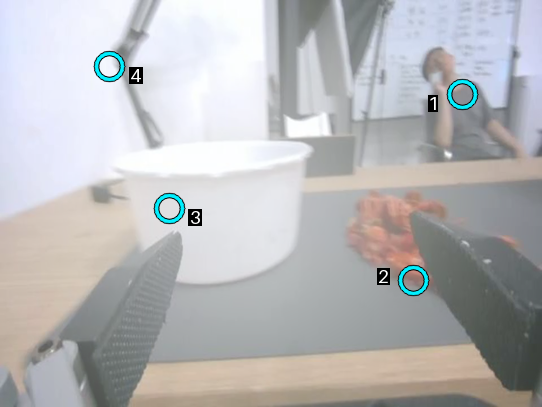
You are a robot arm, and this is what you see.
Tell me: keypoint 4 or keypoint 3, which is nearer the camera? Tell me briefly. Keypoint 3 is closer to the camera.
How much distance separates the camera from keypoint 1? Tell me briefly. It's roughly 2060 mm from the lens.
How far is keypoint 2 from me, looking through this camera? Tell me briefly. Maybe 253 mm.
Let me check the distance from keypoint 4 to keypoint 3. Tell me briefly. Around 665 mm.
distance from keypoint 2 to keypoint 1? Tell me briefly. 2352 mm
